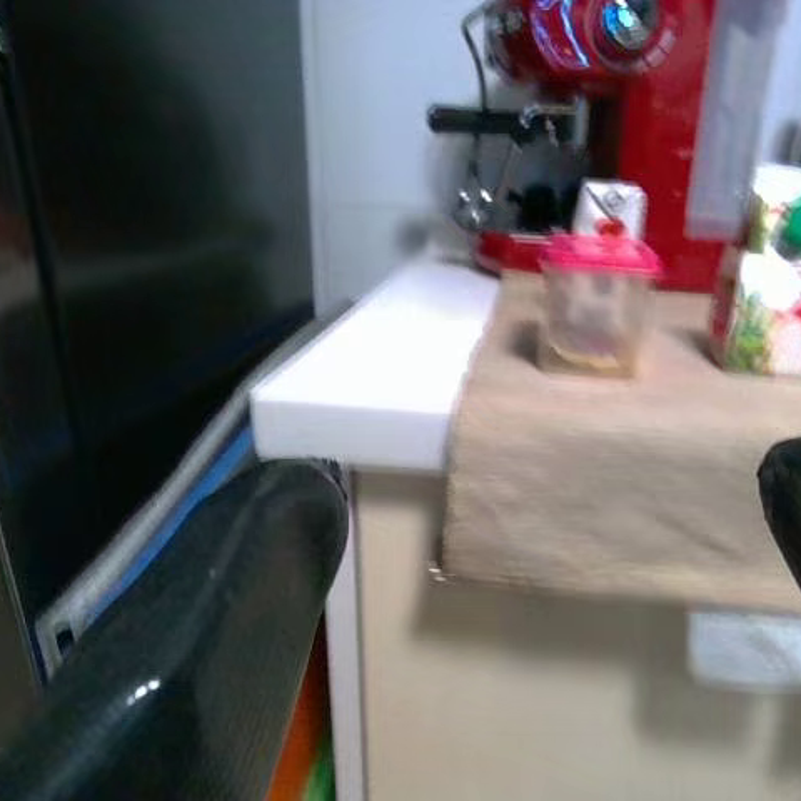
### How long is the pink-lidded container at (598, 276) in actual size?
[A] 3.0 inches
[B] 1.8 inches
A

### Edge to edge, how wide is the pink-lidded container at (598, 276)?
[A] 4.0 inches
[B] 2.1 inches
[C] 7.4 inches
B

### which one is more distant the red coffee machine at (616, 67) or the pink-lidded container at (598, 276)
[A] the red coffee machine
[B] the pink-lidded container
A

